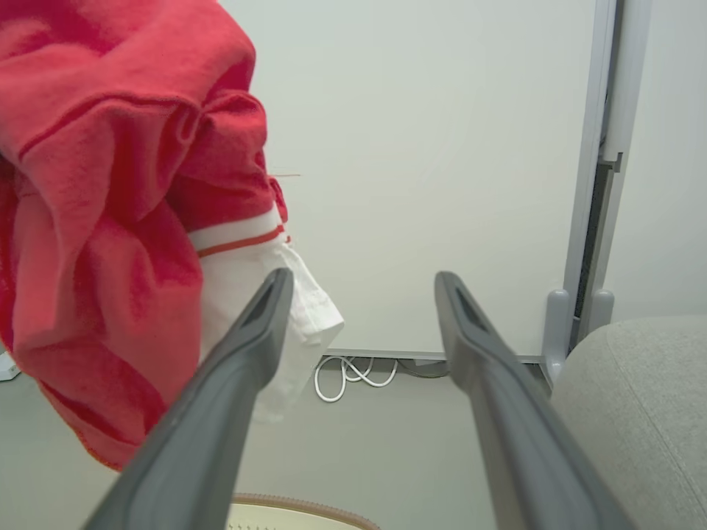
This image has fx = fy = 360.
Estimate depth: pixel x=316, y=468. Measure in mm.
668 mm from the camera.
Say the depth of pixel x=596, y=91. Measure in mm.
Roughly 551 mm from the viewpoint.
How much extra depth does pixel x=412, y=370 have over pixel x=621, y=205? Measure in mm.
That's about 270 mm.
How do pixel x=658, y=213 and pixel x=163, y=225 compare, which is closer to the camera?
pixel x=163, y=225
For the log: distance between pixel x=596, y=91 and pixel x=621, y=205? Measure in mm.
Best guess: 200 mm.
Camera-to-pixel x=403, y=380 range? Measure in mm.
The depth is 853 mm.
